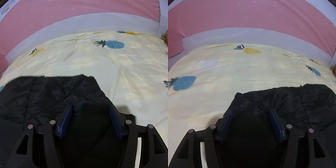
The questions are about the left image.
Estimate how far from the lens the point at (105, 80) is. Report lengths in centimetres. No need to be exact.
21 centimetres.

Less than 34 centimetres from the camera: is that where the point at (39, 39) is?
No.

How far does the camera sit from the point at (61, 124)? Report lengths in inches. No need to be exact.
3 inches.

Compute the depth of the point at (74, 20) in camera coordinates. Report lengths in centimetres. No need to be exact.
44 centimetres.

